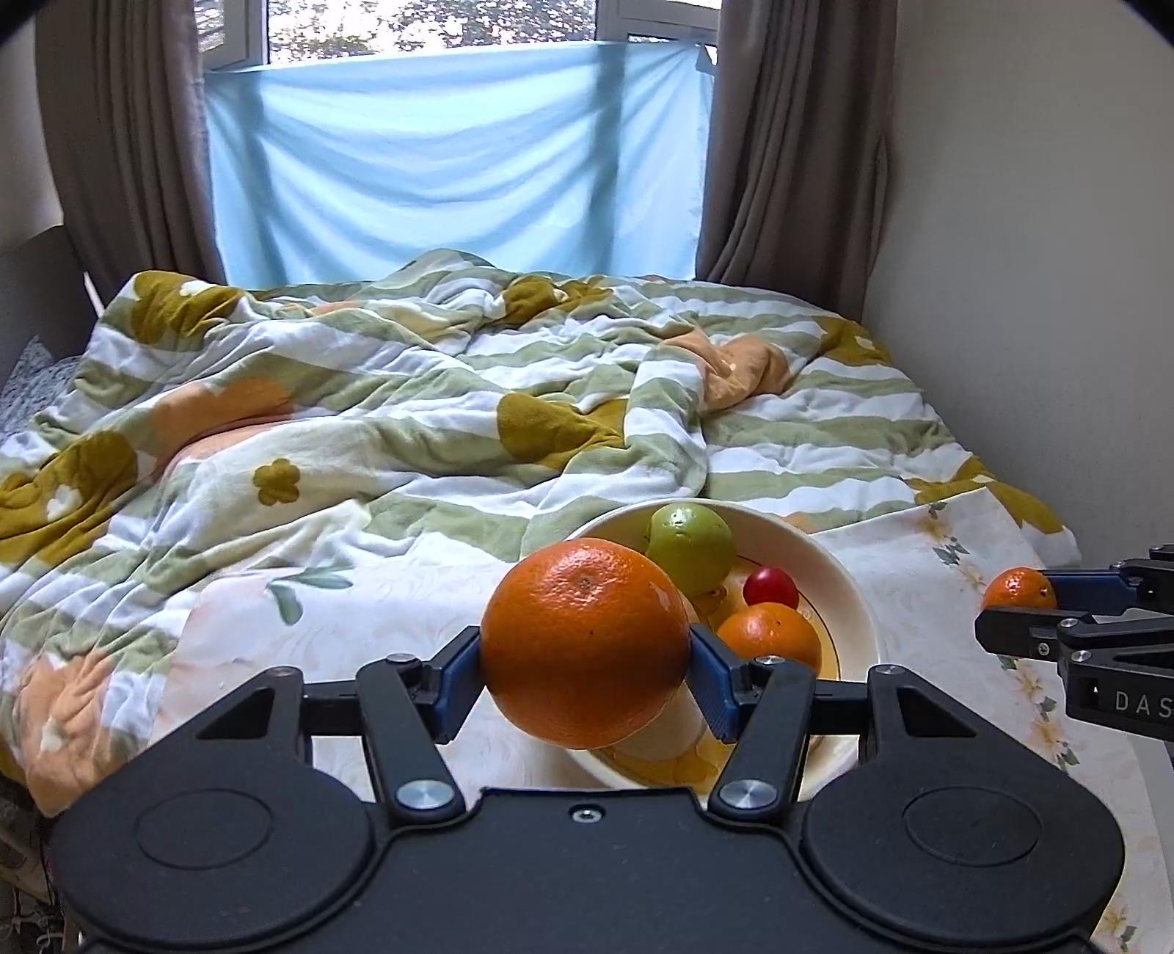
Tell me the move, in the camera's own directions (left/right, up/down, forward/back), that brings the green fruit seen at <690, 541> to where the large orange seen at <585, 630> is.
Left 2.2 inches / down 0.4 inches / back 6.9 inches.
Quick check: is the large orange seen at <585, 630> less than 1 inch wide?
Nope.
